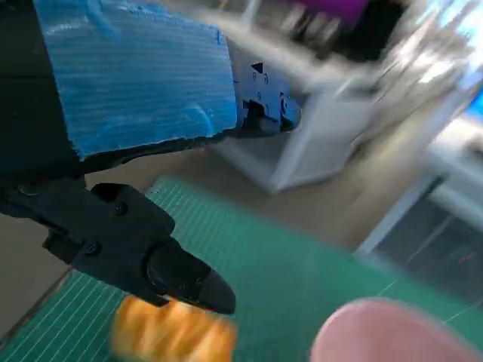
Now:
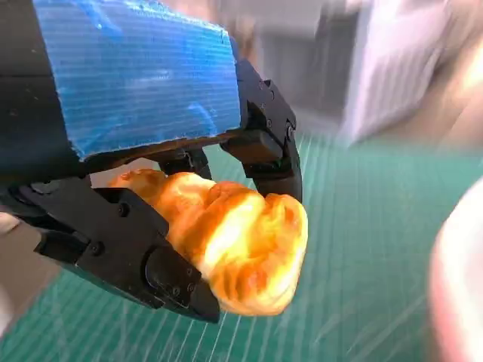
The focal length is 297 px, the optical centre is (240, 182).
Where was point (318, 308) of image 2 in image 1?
[239, 345]
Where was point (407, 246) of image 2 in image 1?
[302, 308]
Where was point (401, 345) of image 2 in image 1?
out of view
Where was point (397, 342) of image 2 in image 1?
out of view
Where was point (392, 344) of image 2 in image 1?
out of view
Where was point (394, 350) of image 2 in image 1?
out of view
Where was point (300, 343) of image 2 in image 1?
out of view
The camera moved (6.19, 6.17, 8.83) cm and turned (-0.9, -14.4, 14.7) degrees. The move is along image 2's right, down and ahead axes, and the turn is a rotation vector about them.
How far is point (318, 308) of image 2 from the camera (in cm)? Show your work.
In image 1: (239, 345)
Lens distortion: small
With the camera's turn undone = (239, 345) rotated by (0.9, 14.4, -14.7) degrees = (357, 332)
Disparity in x = 357 - 318 = 39 px
Pixels from centre = 357 - 240 = 117 px
Depth = (focal length * move right - pixels from centre * move ahead) / disparity = (297 * 6.19 - 117 * 8.83) / 39 = (1838.43 - 1033.11) / 39 = 805.32 / 39 = 20.6 cm
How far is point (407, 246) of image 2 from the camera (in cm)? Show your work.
In image 1: (302, 308)
Lens distortion: small
With the camera's turn undone = (302, 308) rotated by (0.9, 14.4, -14.7) degrees = (418, 284)
Disparity in y = 284 - 246 = 38 px
Pixels from centre = 284 - 182 = 102 px
Depth = (focal length * move down - pixels from centre * move ahead) / disparity = (297 * 6.17 - 102 * 8.83) / 38 = (1832.49 - 900.66) / 38 = 931.83 / 38 = 24.5 cm
